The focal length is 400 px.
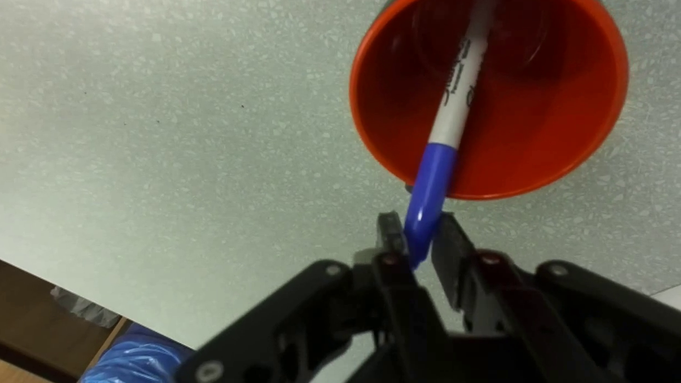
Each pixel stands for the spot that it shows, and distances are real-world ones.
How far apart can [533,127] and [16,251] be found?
676 mm

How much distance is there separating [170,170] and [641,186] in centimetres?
34.4

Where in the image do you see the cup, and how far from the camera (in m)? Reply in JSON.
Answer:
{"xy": [541, 135], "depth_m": 0.159}

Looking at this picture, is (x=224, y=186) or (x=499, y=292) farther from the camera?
(x=224, y=186)

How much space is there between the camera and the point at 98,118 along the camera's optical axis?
12.85 inches

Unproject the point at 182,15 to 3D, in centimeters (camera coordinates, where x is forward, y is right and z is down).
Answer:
(24.2, -9.5, -10.6)

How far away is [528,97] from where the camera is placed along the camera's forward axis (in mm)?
174

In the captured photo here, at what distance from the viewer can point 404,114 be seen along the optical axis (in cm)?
17.6

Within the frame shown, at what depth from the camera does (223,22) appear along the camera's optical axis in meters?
0.238

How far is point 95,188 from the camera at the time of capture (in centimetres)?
40.0

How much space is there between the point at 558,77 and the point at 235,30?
17.6 cm

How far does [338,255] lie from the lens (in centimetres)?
37.1

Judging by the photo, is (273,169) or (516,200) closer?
(516,200)

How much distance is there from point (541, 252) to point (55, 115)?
404 mm

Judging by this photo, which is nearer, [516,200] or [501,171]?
[501,171]

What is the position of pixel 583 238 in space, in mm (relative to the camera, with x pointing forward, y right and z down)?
(274, 165, 32)

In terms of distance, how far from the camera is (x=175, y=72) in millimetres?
274

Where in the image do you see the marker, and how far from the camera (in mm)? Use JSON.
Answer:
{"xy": [453, 108], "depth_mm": 150}

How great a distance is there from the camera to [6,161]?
0.409 meters
